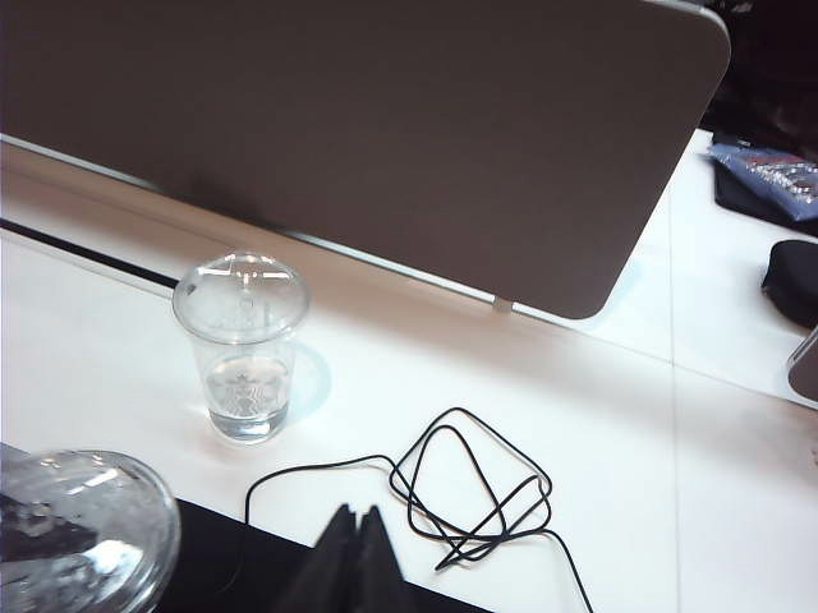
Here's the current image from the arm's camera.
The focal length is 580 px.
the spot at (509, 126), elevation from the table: 9 inches
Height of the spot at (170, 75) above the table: 7 inches
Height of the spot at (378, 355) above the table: 0 inches
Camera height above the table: 17 inches
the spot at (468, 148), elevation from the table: 8 inches
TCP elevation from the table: 14 inches
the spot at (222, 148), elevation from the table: 4 inches
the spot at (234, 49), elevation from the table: 9 inches
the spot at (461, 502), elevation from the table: 0 inches
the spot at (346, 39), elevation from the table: 10 inches
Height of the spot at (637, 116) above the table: 10 inches
